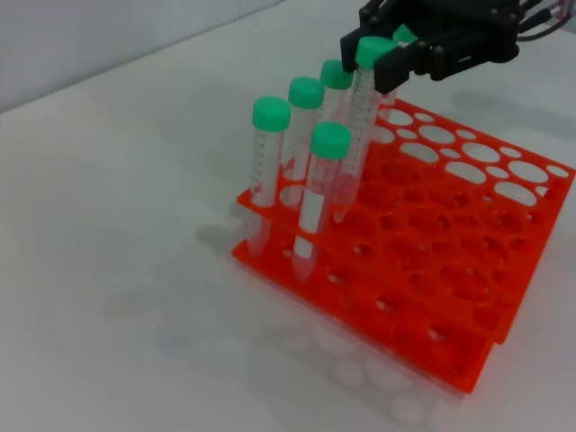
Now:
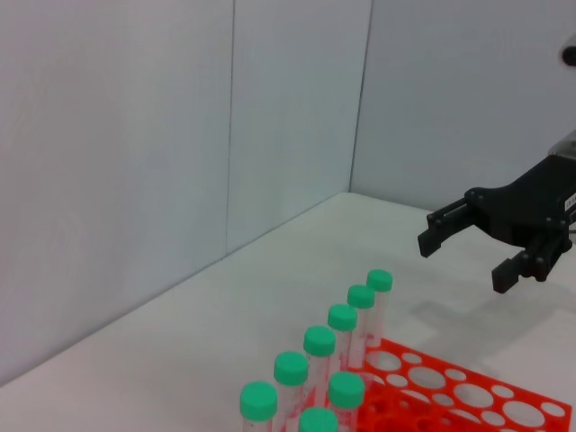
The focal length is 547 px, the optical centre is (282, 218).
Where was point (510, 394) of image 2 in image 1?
[517, 155]
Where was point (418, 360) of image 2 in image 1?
[431, 119]
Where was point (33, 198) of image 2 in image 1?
out of view
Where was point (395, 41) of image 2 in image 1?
out of view
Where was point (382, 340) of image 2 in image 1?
[397, 100]
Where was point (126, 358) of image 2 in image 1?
[134, 99]
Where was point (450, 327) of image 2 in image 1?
[464, 105]
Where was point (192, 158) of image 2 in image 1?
out of view
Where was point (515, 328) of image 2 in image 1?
[529, 112]
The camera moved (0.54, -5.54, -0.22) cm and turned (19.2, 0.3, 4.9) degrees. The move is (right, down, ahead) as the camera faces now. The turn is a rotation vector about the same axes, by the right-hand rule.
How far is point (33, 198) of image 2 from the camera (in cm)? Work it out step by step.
Match in image 1: out of view, so can't triangulate
Depth ≈ 44.9 cm
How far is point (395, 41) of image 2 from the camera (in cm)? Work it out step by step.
Match in image 1: out of view, so can't triangulate
Depth ≈ 90.2 cm
